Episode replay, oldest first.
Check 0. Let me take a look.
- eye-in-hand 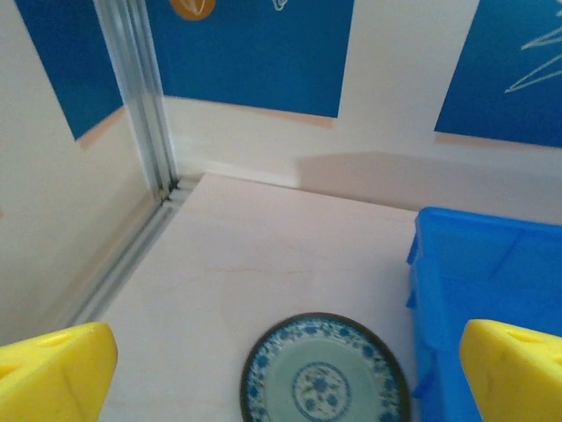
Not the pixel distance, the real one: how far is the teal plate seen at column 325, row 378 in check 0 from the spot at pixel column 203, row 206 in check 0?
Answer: 293 mm
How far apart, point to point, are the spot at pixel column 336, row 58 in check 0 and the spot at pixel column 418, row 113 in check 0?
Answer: 123 mm
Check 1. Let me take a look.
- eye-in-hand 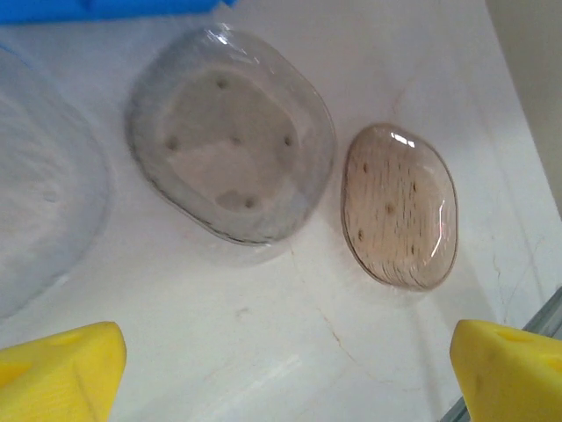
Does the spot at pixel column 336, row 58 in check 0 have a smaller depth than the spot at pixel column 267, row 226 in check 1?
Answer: No
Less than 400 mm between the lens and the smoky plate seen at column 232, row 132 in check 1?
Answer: Yes
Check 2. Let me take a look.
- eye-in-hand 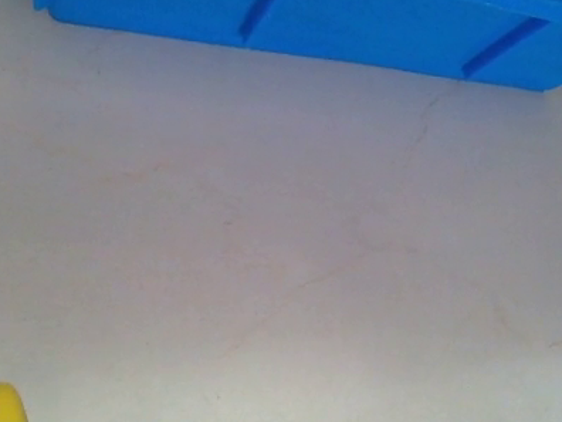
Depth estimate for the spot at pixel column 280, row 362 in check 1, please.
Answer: 241 mm
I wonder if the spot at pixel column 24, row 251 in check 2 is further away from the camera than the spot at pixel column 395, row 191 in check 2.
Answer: No
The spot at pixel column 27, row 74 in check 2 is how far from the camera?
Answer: 245 mm
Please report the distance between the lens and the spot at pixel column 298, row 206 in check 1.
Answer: 270 mm
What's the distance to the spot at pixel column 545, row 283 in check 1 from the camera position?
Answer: 440 mm
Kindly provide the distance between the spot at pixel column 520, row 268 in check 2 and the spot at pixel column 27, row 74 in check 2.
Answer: 286 mm
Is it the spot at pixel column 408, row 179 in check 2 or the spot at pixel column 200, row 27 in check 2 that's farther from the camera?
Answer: The spot at pixel column 408, row 179 in check 2
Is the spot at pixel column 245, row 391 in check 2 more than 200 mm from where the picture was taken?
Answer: Yes
